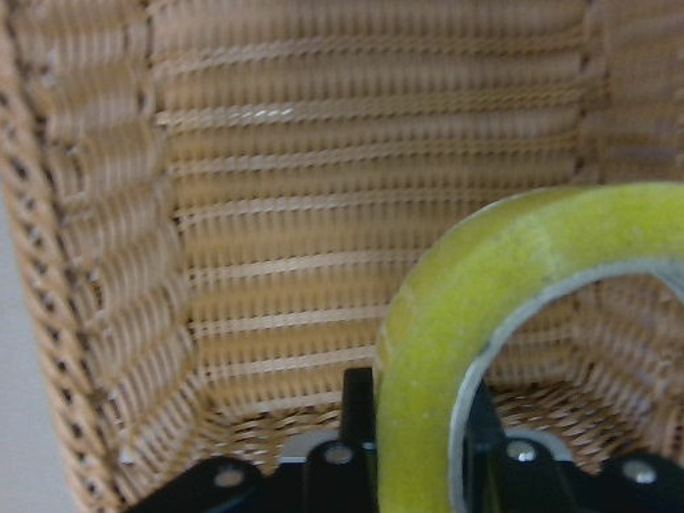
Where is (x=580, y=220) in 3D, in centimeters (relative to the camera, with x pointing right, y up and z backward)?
(4.3, 0.6, -11.0)

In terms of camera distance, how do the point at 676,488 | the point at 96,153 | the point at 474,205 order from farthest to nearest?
the point at 474,205 > the point at 96,153 > the point at 676,488

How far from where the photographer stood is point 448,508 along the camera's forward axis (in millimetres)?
117

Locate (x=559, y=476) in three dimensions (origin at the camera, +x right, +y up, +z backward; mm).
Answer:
(36, -37, -103)

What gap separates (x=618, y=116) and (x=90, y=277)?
0.637 feet

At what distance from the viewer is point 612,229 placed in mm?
110

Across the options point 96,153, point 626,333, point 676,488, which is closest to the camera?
point 676,488

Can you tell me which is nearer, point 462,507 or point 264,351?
point 462,507

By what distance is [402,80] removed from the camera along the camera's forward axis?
24.2cm

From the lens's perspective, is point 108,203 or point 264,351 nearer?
point 108,203

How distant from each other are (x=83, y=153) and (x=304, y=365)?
0.417 ft

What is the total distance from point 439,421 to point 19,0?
0.480 ft

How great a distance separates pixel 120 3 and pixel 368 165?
0.344ft

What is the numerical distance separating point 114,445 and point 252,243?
92mm

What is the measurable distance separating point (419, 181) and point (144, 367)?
0.125 m

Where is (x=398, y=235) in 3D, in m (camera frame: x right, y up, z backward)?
(0.023, 0.009, -0.257)

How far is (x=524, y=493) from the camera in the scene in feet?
0.318

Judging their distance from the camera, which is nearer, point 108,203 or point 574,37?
point 108,203

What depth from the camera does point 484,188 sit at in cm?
25.3

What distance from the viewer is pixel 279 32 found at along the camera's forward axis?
234mm

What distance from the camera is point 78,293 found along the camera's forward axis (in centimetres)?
18.1

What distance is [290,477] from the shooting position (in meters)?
0.107

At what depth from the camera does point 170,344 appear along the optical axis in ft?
0.769
